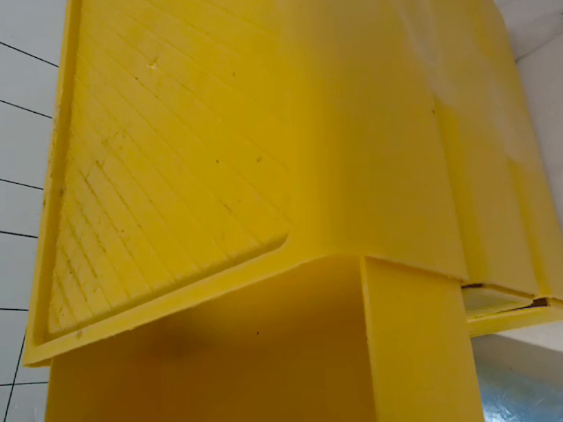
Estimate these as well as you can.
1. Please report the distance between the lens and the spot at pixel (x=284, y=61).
about 0.135 m
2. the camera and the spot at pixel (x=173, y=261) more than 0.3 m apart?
no
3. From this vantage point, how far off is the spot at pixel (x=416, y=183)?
about 0.139 m
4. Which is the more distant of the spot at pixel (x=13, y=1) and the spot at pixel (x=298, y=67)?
the spot at pixel (x=13, y=1)
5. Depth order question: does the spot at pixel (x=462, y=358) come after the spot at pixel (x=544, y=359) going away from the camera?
no
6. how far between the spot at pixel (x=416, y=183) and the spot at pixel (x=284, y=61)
about 0.052 m
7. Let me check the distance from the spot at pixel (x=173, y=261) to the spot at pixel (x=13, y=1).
about 0.573 m
